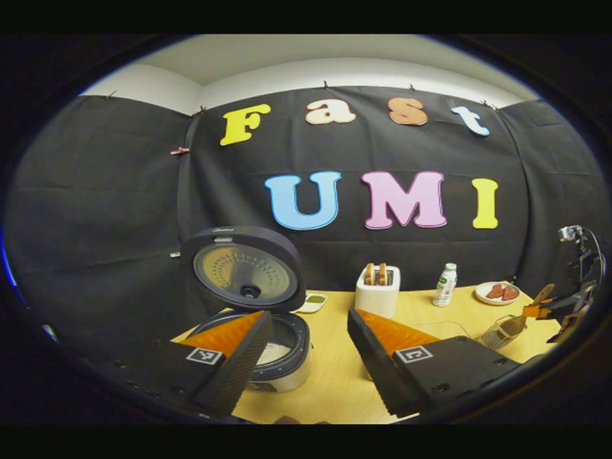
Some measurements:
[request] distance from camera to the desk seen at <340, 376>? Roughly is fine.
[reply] It's roughly 32 centimetres from the lens.
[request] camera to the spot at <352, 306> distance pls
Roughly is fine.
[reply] Its depth is about 69 centimetres.
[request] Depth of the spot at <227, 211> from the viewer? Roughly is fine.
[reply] 95 centimetres from the camera.
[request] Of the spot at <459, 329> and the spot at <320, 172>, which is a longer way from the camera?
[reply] The spot at <320, 172> is the more distant one.
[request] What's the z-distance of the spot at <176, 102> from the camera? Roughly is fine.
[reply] Roughly 94 centimetres.
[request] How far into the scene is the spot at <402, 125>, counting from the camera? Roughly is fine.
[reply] The spot at <402, 125> sits about 74 centimetres away.
